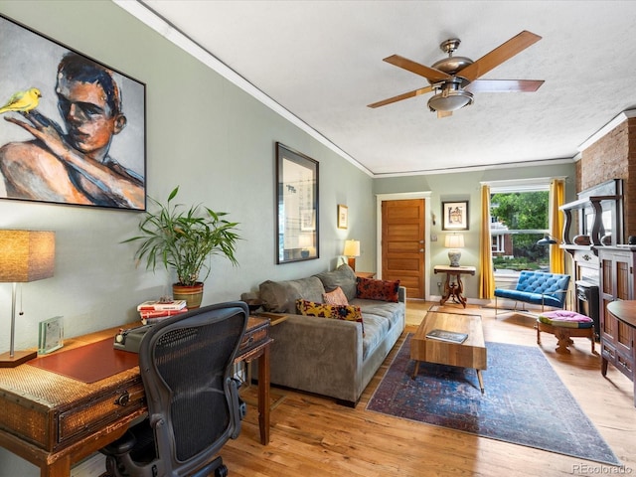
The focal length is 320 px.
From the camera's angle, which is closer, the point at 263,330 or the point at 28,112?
the point at 28,112

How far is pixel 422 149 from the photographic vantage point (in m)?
4.95

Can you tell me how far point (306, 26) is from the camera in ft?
6.77

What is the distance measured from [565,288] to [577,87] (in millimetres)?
3026

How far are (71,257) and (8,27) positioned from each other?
3.33 feet

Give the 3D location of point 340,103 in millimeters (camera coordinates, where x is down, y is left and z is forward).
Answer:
(-1370, -228, 3258)

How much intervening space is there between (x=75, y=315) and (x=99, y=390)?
2.52 feet

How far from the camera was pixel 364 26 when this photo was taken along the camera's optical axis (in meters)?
2.06

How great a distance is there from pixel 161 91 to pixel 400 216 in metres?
5.40

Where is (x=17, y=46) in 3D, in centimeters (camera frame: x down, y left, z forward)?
(-83, 129, 137)

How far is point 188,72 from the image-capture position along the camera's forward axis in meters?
2.27

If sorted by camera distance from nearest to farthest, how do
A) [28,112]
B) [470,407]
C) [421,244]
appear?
[28,112] < [470,407] < [421,244]

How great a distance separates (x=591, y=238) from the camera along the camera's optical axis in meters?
4.05

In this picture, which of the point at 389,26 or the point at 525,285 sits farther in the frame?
the point at 525,285

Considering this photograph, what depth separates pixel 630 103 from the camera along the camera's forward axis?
3.31m

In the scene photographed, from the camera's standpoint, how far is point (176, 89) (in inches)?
85.7

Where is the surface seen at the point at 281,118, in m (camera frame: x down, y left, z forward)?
(-1.27, 0.38, 3.40)

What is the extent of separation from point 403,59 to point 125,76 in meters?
1.62

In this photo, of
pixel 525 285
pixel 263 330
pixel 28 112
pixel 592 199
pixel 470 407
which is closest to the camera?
pixel 28 112

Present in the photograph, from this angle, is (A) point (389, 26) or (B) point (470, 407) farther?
(B) point (470, 407)

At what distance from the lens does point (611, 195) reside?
149 inches

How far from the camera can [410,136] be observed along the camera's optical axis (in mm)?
4305

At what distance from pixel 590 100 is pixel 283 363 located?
154 inches
